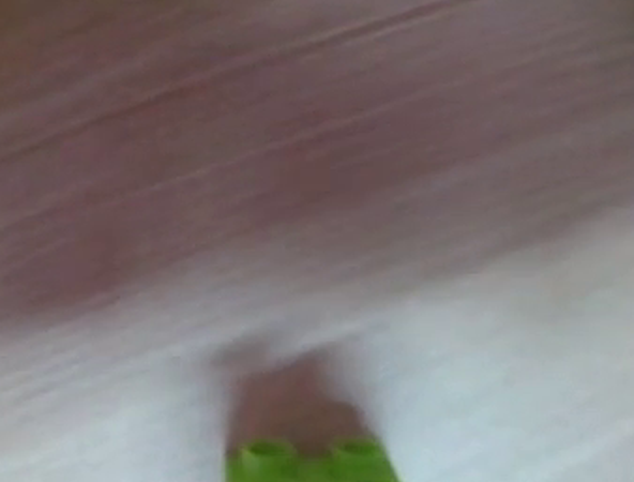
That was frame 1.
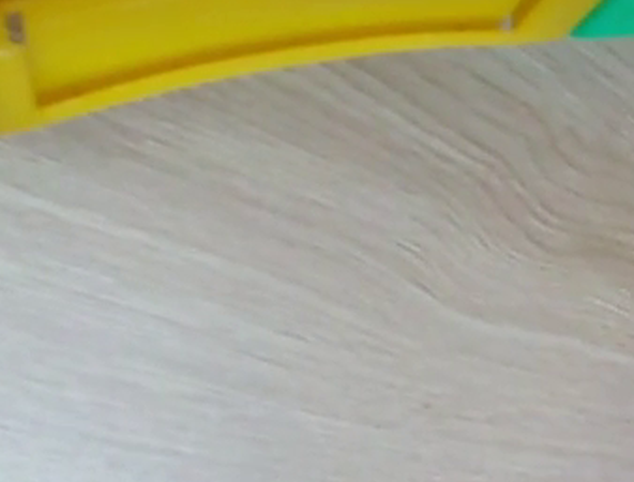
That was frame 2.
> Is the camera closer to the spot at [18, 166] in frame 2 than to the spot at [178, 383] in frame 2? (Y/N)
Y
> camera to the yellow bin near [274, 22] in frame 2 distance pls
0.121 m
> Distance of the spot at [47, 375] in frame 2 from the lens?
0.166 m
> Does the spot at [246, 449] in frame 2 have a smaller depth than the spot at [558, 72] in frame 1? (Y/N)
N
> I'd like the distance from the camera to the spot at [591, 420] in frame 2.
0.244 m
